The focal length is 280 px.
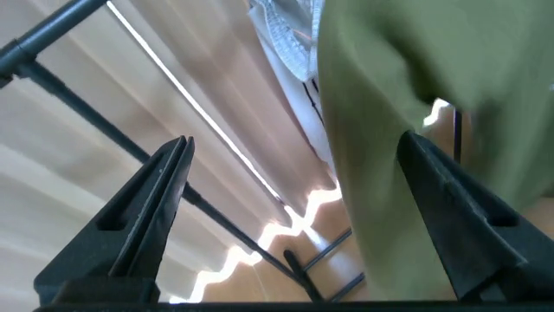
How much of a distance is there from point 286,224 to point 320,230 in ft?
0.554

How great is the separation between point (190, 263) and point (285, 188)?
1.764ft

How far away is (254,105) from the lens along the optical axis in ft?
2.850

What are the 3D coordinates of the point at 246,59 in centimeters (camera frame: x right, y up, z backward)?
(-7.2, 26.8, -77.0)

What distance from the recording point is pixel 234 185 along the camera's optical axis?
1.043 meters

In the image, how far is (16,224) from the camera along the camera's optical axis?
76.2 cm

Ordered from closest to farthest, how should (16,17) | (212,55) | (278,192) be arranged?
(16,17) → (212,55) → (278,192)

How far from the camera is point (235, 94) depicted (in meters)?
0.819

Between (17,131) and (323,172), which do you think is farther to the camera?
(323,172)

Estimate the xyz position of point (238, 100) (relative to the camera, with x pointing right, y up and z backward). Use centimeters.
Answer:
(-10.1, 16.7, -83.5)

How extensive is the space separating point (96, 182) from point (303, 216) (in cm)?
89.0

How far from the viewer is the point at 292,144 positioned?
40.81 inches

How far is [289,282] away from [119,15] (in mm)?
1294

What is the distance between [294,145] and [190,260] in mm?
679

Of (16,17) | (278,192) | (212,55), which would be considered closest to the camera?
(16,17)

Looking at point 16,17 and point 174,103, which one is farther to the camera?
point 174,103

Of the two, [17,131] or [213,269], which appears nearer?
[17,131]

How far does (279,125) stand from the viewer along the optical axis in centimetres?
95.5

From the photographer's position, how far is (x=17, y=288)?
2.906 feet

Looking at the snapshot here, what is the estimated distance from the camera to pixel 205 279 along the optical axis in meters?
1.369

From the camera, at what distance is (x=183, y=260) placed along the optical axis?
1193 millimetres

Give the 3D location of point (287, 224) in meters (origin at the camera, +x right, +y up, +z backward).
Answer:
(0.073, -0.325, -1.358)

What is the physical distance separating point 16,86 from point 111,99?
0.172 metres
